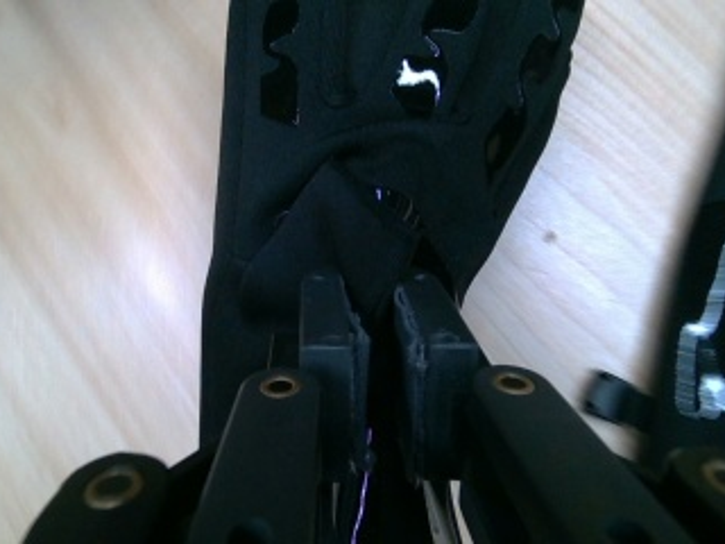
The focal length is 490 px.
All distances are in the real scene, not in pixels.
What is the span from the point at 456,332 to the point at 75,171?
15.4 centimetres

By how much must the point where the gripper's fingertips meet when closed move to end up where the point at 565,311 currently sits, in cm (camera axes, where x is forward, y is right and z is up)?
(5.0, 6.5, -0.6)

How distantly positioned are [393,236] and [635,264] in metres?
0.104

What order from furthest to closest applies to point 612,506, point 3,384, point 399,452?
1. point 3,384
2. point 399,452
3. point 612,506

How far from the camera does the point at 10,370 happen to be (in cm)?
15.9

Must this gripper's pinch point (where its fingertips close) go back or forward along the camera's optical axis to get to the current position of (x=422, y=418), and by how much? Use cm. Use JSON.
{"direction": "back", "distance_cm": 3.7}

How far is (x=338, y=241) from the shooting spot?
4.12 inches

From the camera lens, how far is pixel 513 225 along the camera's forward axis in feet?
0.545

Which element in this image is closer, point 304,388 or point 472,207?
point 304,388

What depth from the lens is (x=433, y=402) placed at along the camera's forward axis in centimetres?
7.5

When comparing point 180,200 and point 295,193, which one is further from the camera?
point 180,200

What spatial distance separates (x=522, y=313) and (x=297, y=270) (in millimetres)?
86

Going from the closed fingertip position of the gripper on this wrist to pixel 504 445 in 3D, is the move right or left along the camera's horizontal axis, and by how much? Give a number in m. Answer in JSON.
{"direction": "right", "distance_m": 0.017}

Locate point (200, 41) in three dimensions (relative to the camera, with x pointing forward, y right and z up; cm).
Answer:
(17.3, -5.8, 8.3)

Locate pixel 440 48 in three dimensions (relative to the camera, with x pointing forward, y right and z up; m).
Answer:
(0.102, 0.016, 0.046)

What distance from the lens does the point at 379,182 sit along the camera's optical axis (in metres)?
0.106

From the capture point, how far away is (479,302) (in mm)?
163

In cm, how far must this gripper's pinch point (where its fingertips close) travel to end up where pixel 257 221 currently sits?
3.1

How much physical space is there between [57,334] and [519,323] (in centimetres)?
15.5

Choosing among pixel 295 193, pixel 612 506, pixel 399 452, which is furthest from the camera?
pixel 295 193

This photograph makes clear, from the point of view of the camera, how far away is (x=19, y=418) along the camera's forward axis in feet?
0.517

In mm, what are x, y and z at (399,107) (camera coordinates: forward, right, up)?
(104, 8, 35)

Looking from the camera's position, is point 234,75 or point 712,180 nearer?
point 234,75

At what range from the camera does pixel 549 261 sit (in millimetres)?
165

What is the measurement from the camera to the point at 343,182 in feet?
0.343

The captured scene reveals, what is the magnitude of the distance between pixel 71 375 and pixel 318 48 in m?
0.133
